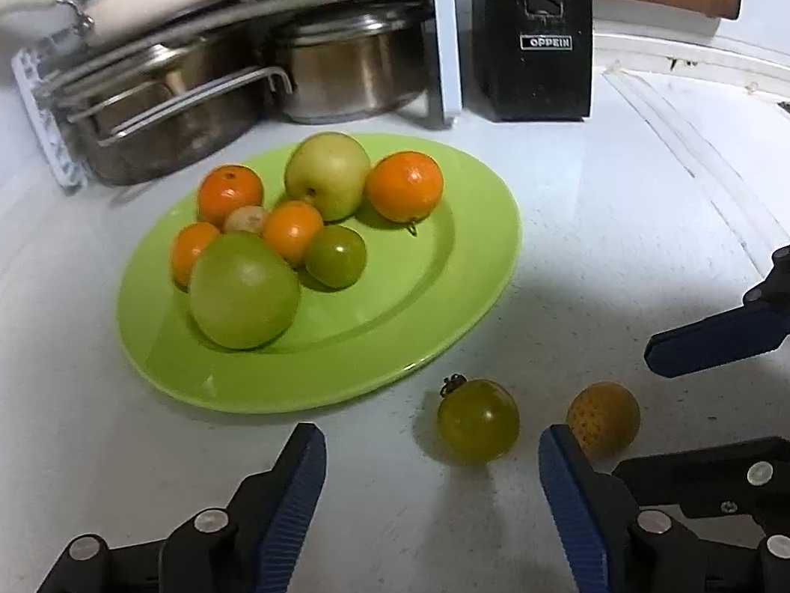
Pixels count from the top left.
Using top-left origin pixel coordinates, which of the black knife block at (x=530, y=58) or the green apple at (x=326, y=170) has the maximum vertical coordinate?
The green apple.

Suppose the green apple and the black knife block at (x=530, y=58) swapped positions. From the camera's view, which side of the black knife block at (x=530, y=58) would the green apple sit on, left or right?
Right.

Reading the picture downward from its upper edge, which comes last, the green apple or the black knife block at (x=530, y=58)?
The green apple.

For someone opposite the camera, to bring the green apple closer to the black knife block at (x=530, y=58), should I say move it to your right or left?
Left.

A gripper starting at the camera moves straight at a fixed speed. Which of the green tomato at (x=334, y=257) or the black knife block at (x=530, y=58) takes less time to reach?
The green tomato.

